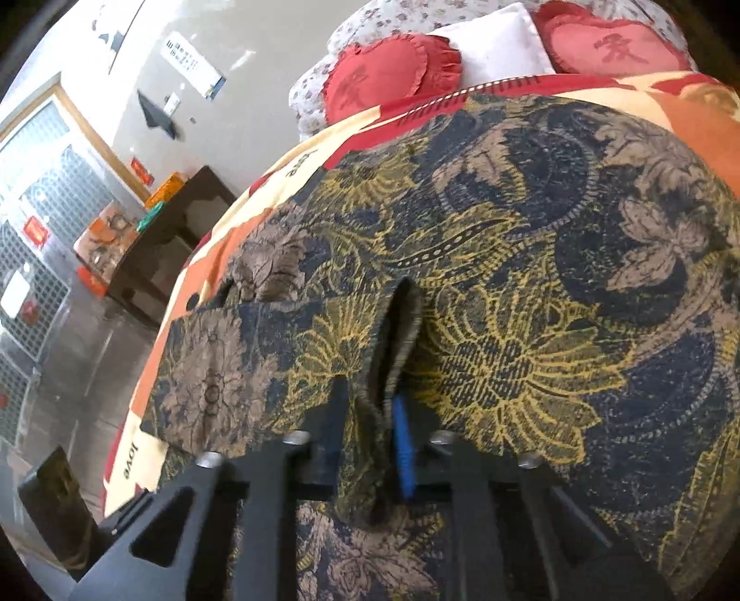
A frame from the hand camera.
Report the depth value at pixel <366, 192>. Give it in metres. No need to be exact. Tell me briefly.
Answer:
Approximately 0.16 meters.
How far does pixel <359, 346> sit from pixel <286, 253>? Give it in metres. No need to be exact. Tell me briefly.
Answer:
Around 0.10 meters.
Tell me the distance from the camera to pixel <559, 469>. Give it in metres. No need to be exact. Answer in a sentence.
Answer:
It's roughly 0.07 meters from the lens.
Pixel <524, 179> nearer to the lens than pixel <286, 253>? True or false?
Answer:
True
